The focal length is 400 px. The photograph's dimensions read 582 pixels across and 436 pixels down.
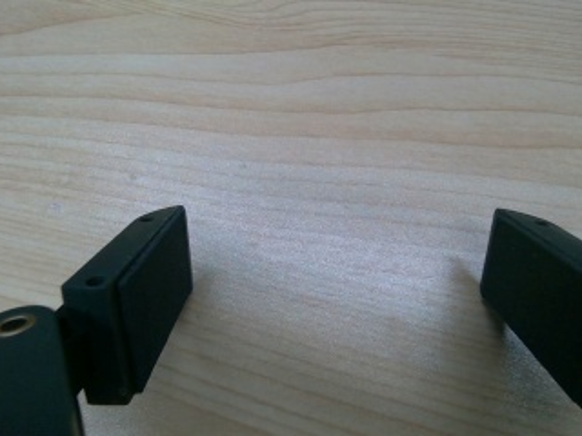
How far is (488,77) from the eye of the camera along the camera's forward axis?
0.451 ft

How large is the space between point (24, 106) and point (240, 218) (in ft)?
0.284

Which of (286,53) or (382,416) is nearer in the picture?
(382,416)

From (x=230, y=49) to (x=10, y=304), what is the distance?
0.349ft

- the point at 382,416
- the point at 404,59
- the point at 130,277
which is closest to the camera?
the point at 130,277

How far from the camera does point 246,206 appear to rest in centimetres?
11.5

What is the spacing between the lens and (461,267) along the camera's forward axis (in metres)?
0.105

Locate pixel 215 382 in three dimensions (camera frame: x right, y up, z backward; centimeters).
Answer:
(-1.8, -3.9, -9.4)

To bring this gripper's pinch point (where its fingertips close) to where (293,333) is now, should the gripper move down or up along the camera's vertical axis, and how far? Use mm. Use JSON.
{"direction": "down", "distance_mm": 22}

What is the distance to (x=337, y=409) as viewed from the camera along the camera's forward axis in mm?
90

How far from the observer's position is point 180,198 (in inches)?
4.59

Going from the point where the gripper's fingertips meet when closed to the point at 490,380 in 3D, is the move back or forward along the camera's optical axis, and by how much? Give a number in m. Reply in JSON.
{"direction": "back", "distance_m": 0.019}

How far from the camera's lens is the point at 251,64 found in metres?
0.142

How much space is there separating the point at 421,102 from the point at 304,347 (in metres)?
0.089

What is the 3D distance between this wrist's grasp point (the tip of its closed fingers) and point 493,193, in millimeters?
50

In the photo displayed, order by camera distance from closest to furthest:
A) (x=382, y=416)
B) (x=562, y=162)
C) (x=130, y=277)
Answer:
(x=130, y=277) < (x=382, y=416) < (x=562, y=162)

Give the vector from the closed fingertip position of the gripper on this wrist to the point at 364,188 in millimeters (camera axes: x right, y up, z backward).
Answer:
(10, 15, -5)

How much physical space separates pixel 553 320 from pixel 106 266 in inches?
3.05

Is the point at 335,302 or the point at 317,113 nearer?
the point at 335,302

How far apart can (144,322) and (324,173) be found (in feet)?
0.229

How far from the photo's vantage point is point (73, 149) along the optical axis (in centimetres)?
12.6

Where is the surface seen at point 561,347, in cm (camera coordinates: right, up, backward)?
(4.7, -2.3, -6.7)

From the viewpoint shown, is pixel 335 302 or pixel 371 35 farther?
pixel 371 35

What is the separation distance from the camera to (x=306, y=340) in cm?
9.8

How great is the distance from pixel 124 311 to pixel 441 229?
8.5 centimetres

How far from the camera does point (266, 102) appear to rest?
5.24 inches

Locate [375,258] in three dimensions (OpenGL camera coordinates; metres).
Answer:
(0.023, -0.011, -0.107)
